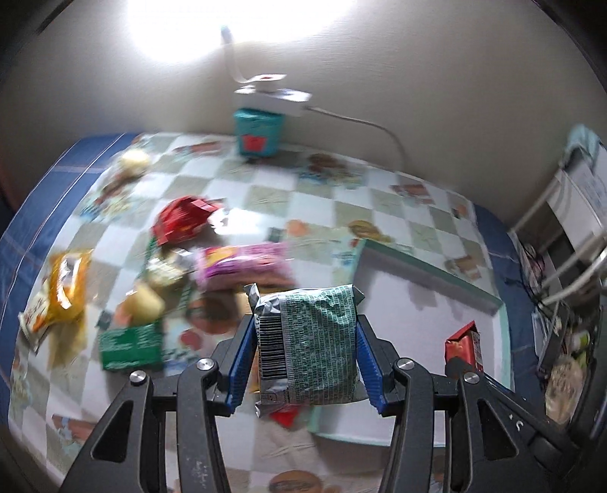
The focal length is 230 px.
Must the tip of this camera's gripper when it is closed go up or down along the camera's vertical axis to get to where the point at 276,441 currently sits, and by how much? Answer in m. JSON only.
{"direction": "down", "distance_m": 0.134}

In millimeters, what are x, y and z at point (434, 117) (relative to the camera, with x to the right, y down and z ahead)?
(258, -280, 338)

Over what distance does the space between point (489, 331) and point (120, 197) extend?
0.638 metres

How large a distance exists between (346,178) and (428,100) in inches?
9.20

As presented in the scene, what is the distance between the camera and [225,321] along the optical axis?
226 mm

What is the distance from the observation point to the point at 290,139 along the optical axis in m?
0.421

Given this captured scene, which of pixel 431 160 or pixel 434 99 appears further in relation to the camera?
pixel 431 160

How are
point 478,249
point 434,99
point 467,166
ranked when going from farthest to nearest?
point 467,166
point 478,249
point 434,99

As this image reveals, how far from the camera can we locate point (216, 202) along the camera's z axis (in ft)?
1.014

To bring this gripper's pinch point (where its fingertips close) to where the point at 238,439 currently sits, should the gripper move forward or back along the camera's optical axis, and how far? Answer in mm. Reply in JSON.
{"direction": "forward", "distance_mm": 32}

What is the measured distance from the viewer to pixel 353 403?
199 millimetres

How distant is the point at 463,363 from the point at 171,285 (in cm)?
27.9

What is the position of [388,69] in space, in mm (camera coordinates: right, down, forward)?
(148, -330, 280)

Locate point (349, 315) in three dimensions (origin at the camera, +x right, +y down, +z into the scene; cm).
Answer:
(2.3, 2.7, 10.9)

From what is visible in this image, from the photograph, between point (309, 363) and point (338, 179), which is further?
point (338, 179)

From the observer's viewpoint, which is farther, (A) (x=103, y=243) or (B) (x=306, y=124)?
(B) (x=306, y=124)

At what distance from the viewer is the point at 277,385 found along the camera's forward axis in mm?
95

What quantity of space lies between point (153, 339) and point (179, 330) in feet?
0.115

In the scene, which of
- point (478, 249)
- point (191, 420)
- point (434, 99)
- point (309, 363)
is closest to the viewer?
point (191, 420)

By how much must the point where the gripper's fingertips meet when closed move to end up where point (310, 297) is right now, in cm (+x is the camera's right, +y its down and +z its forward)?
(0.4, -1.7, -2.2)

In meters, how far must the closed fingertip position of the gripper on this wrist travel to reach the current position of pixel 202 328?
0.137

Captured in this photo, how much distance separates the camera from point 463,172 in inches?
16.63

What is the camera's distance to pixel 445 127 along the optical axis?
1.146ft

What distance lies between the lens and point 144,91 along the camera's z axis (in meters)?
0.307

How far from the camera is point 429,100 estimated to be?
312 mm

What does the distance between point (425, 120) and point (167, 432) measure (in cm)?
60.5

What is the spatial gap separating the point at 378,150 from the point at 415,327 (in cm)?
35.0
